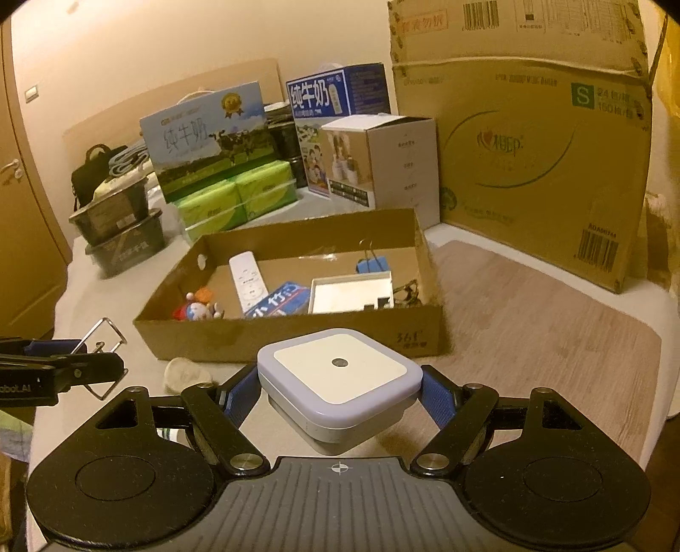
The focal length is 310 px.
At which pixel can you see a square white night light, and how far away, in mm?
[340,374], 121 mm

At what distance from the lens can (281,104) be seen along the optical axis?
1.405 metres

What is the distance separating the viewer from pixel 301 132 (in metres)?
0.635

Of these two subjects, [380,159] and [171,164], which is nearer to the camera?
[380,159]

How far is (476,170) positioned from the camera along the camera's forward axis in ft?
1.322

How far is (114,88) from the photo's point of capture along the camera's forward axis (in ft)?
3.580

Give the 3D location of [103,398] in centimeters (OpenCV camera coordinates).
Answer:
(-29.4, 13.1, 30.0)

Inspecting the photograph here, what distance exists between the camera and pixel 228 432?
0.068m

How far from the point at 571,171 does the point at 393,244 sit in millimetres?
272

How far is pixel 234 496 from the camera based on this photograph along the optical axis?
0.047m

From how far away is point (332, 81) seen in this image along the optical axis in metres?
0.468

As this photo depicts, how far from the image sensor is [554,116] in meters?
0.263

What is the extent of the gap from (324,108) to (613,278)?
55.3cm

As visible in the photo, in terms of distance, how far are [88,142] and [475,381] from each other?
6.021 ft

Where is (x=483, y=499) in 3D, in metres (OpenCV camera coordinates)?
(0.026, 0.037, 0.044)

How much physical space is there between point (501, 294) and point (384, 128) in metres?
0.258

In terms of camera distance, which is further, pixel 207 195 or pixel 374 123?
pixel 207 195

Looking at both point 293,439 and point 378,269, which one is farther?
point 378,269
